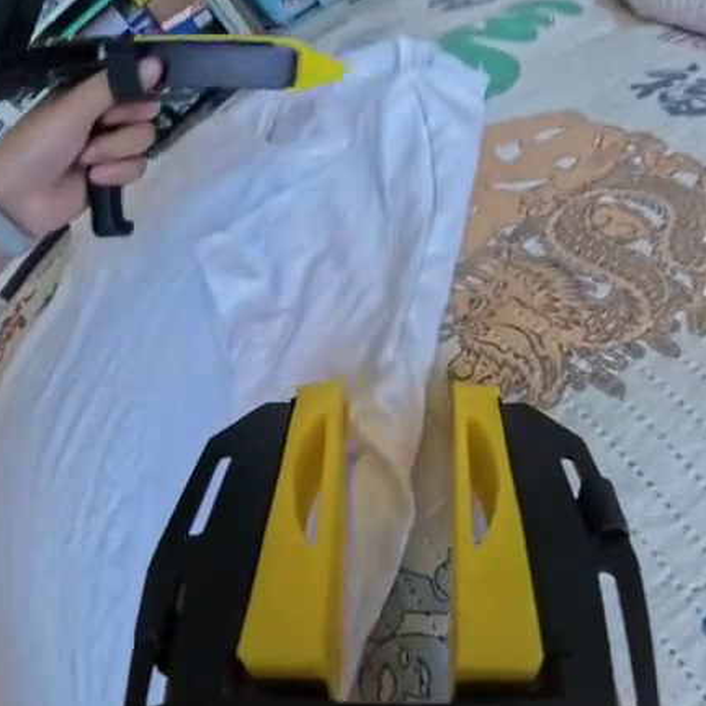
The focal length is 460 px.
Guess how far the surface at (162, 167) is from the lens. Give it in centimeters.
60.8 centimeters
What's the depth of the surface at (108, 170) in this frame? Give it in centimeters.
24.9 centimeters
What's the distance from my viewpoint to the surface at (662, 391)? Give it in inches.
5.7 inches
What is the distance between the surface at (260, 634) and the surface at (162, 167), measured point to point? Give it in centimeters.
67.9 centimeters
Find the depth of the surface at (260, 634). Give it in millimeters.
60 millimeters
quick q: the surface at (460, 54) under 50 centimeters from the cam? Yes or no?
yes
